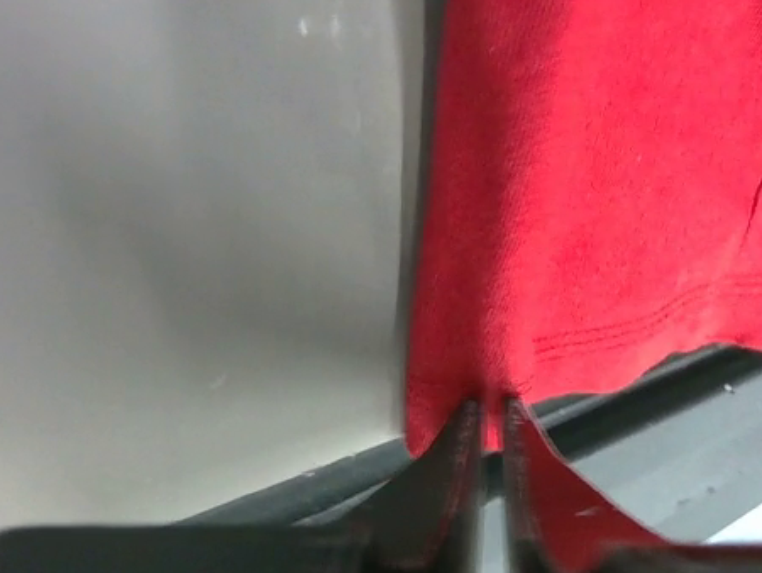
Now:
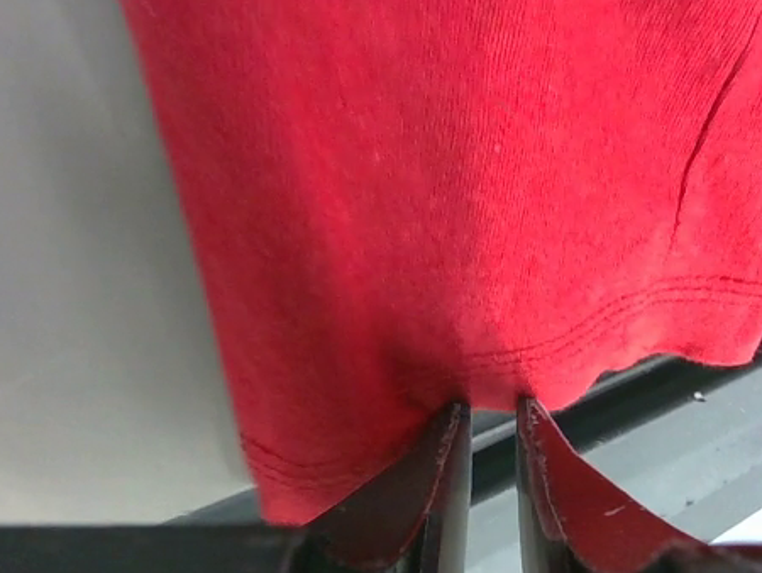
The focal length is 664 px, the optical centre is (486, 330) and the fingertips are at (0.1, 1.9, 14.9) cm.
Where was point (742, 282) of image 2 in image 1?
out of view
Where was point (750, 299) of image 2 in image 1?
out of view
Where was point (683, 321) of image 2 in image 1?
[739, 313]
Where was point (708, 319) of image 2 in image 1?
[760, 311]
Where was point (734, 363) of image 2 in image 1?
out of view
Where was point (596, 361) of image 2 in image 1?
[671, 341]
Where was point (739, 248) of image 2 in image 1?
out of view
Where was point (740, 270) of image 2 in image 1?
out of view
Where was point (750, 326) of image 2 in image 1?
out of view
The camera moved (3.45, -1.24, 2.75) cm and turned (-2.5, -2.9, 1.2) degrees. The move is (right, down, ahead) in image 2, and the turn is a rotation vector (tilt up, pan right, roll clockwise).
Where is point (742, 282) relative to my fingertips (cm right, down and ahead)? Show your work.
Match in image 1: out of view, so can't triangulate
Estimated depth ≈ 15.0 cm
Right of the camera = (x - centre x) * depth / focal length = (742 - 486) * 15.0 / 664 = 5.8 cm
Down from the camera = (y - centre y) * depth / focal length = (282 - 330) * 15.0 / 664 = -1.1 cm
From the fingertips = (right, down, depth) - fingertips = (5.8, -1.1, 15.0) - (0.1, 1.9, 14.9) = (5.7, -3.0, 0.1) cm
Between the fingers? no
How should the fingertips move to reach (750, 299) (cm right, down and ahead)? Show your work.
Match in image 1: out of view, so can't triangulate
Estimated depth ≈ 15.3 cm
Right of the camera = (x - centre x) * depth / focal length = (750 - 486) * 15.3 / 664 = 6.1 cm
Down from the camera = (y - centre y) * depth / focal length = (299 - 330) * 15.3 / 664 = -0.7 cm
From the fingertips = (right, down, depth) - fingertips = (6.1, -0.7, 15.3) - (0.1, 1.9, 14.9) = (6.0, -2.6, 0.4) cm
Between the fingers? no
